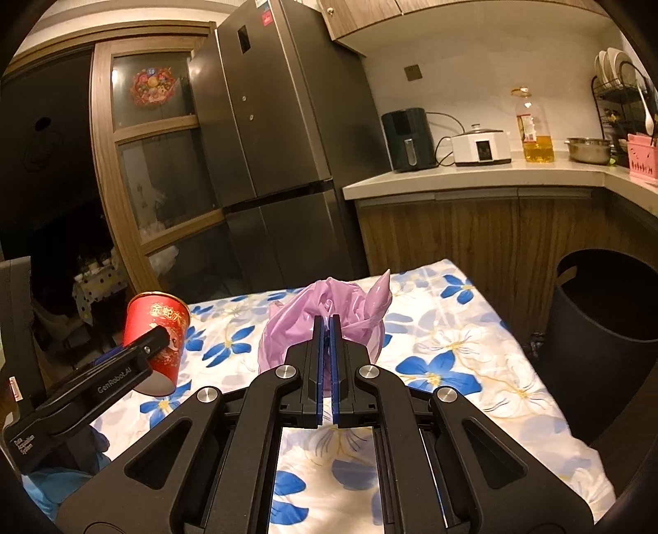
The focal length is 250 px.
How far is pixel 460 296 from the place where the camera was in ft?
1.251

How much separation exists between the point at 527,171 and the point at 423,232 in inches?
17.38

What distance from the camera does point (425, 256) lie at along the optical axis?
0.879 meters

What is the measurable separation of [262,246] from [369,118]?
2.828 feet

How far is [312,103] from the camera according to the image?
0.794 m

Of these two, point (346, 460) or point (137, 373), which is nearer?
point (137, 373)

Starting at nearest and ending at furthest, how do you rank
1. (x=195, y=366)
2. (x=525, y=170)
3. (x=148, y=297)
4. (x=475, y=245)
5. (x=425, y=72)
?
1. (x=148, y=297)
2. (x=195, y=366)
3. (x=525, y=170)
4. (x=475, y=245)
5. (x=425, y=72)

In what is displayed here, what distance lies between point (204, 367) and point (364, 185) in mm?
784

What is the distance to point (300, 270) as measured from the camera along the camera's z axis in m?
1.098

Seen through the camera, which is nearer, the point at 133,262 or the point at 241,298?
the point at 241,298

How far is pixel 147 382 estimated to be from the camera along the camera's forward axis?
5.96 inches

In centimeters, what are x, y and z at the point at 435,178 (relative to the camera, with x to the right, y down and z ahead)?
(35.9, -27.2, 73.2)

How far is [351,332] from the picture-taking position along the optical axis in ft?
0.431

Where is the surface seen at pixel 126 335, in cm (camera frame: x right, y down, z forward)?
(-17.7, 6.7, 16.3)

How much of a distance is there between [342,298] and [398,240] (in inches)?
32.57

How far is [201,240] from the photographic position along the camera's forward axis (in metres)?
1.300

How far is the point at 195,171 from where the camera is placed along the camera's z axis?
4.066ft
